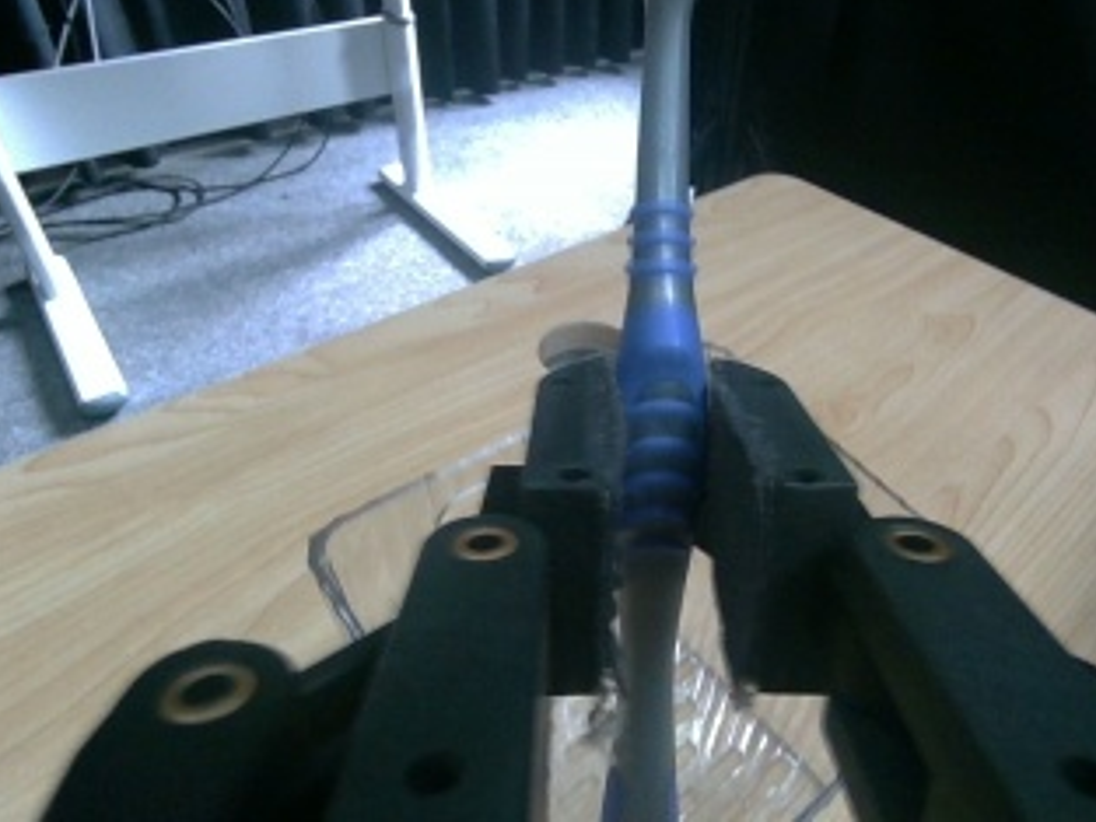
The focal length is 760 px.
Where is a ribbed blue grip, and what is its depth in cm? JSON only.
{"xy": [660, 369], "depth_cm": 10.2}
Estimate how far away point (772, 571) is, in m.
0.08
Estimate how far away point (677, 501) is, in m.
0.10
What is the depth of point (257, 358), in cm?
126.2
